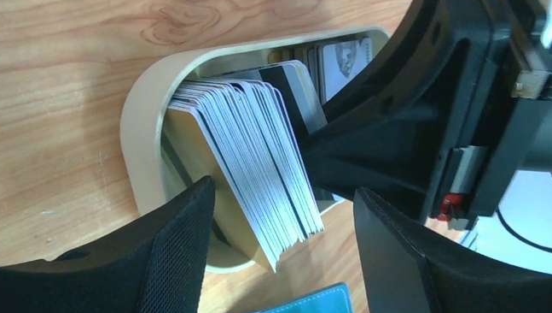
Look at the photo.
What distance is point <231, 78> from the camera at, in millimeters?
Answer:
155 mm, roughly.
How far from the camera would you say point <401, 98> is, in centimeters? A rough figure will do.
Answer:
The camera is 13 cm from point <401, 98>.
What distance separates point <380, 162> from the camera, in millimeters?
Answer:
The depth is 165 mm.
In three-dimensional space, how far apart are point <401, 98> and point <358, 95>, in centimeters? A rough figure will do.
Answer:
Looks like 4 cm.
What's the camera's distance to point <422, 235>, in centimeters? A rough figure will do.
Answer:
9 cm, roughly.
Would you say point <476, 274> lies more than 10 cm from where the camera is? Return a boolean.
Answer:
False
